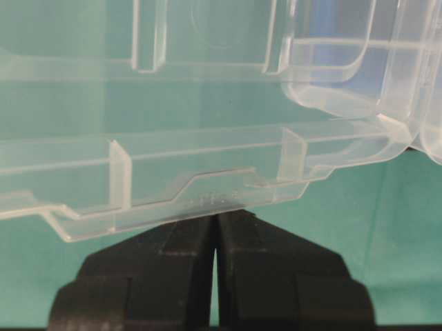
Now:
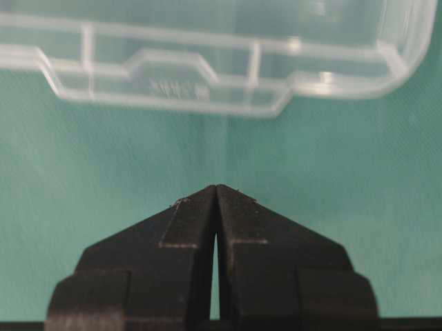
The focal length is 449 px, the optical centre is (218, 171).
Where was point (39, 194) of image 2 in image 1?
out of view
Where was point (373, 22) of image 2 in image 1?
[192, 87]
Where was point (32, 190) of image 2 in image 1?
out of view
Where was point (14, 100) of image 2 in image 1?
out of view
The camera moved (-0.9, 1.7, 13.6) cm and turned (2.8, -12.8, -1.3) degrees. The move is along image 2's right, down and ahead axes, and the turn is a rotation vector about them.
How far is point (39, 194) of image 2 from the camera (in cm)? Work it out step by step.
Same point in image 1: out of view, so can't triangulate
Depth ≈ 18.8 cm
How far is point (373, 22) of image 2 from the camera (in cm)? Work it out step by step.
Same point in image 1: (192, 87)
Lens distortion: small
Corrected for the turn = (192, 87) rotated by (-2.8, 12.8, 1.3) degrees = (295, 109)
Shift in y = 109 - 22 = 87 px
Pixels from centre = 109 - 171 = -62 px
Depth = (focal length * move down - pixels from centre * move ahead) / shift = (449 * 1.7 - (-62) * 13.6) / 87 = (763.3 - (-843.2)) / 87 = 1606.5 / 87 = 18.5 cm
